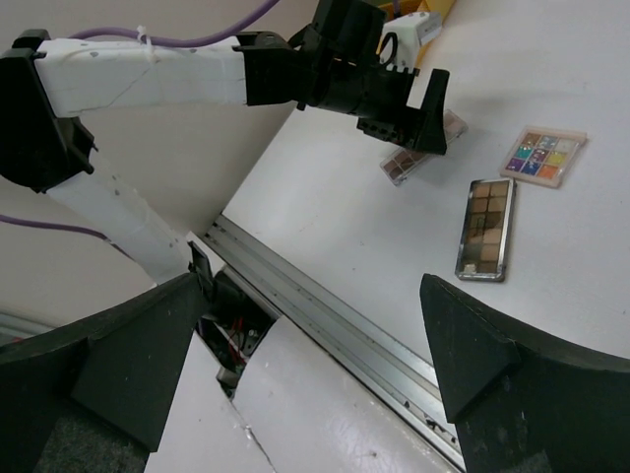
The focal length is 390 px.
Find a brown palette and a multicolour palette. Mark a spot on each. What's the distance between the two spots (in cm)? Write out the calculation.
Brown palette: pixel (485, 229), depth ≈ 44.7 cm
Multicolour palette: pixel (547, 156), depth ≈ 44.4 cm
Difference across the image ≈ 11.1 cm
Depth difference = 44.7 − 44.4 = 0.3 cm
Distance = √(difference across the image² + depth difference²) = √(11.1² + 0.3²) = 11.1 cm
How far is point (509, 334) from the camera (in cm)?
8.6
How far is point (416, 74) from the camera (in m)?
0.459
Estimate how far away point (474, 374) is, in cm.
9.6
